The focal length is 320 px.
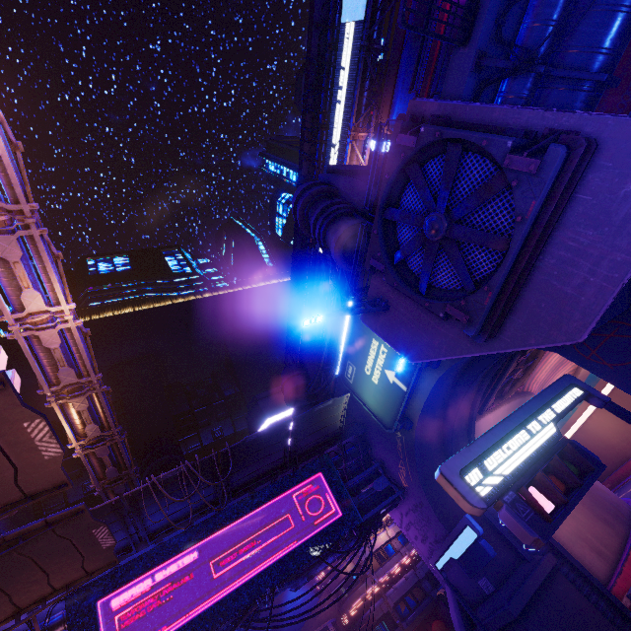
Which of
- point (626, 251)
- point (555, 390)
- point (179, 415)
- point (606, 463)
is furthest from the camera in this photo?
point (179, 415)

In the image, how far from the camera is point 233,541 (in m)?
16.6

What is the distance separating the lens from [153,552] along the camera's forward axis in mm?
15508

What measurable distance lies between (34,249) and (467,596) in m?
29.3

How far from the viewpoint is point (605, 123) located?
17.9ft

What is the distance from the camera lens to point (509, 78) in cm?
778

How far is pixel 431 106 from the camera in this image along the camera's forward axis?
803cm

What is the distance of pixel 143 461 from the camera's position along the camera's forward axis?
58375mm

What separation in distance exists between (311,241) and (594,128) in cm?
4478

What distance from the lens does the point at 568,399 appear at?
24.6ft

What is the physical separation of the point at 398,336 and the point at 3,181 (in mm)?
16792

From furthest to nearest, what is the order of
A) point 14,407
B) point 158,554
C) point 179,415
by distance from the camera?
point 179,415 > point 158,554 > point 14,407

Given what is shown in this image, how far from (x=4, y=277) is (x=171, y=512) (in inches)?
542

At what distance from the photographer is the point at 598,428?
154 feet

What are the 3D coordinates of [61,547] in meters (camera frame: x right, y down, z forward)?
(-7.34, 6.72, 9.12)

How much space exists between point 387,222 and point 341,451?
56.7 ft

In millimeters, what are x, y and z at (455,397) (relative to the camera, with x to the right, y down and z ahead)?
(8398, 4921, 18859)

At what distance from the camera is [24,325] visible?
15.5 m

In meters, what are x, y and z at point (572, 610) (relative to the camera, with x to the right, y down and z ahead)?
(12.68, 14.58, 15.58)

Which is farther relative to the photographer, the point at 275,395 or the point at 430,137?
the point at 275,395

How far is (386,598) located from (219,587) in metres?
28.1

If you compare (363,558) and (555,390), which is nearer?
(555,390)

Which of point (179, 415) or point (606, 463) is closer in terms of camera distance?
point (606, 463)
